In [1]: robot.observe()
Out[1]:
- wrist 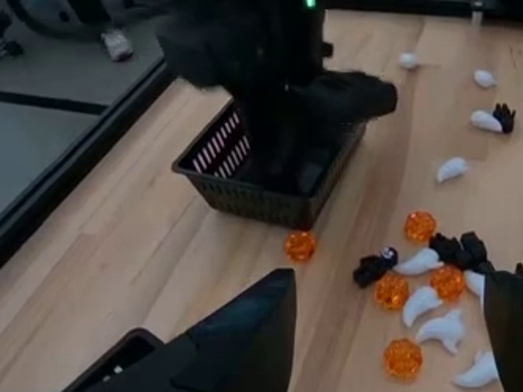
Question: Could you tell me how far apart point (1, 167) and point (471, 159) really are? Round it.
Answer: 1.94 m.

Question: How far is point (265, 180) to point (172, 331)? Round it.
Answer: 0.13 m.

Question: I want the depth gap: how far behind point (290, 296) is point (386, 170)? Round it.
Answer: 0.33 m.

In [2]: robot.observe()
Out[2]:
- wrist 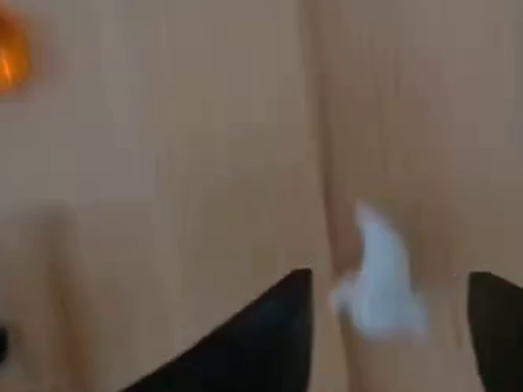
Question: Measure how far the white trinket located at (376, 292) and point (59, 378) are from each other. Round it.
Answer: 0.09 m.

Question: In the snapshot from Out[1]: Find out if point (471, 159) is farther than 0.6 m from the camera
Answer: No.

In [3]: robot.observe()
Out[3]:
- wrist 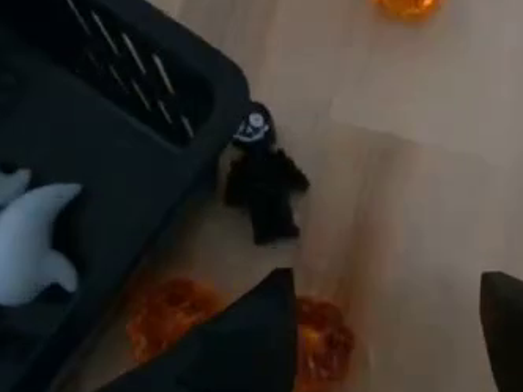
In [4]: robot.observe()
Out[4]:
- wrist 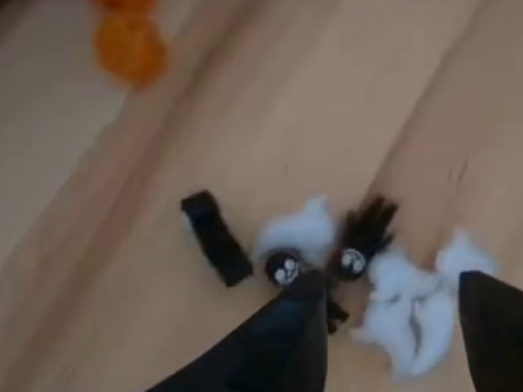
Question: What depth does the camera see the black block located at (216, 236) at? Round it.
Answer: 0.18 m.

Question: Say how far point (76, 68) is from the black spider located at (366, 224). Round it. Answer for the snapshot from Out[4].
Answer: 0.12 m.

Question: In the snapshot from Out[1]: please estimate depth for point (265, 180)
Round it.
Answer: 0.41 m.

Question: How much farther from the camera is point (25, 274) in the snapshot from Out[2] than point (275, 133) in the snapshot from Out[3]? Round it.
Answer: 0.02 m.

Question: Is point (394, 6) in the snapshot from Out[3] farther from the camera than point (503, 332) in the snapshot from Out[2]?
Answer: Yes.

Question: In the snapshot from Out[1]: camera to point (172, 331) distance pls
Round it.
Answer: 0.35 m.

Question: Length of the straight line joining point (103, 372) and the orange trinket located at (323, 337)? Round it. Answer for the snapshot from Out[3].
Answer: 0.06 m.

